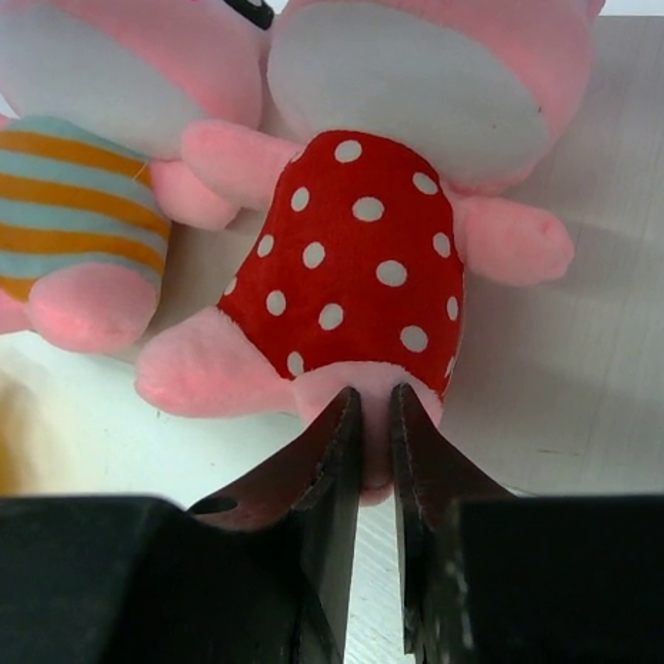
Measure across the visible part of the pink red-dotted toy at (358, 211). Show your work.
Real size ≈ 13.1 cm
Edge pixels: (202, 179), (571, 255)
Size in the image = √((571 - 202)² + (255 - 179)²) = 377 px
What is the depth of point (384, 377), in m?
0.146
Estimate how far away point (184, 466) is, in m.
0.302
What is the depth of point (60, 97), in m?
0.213
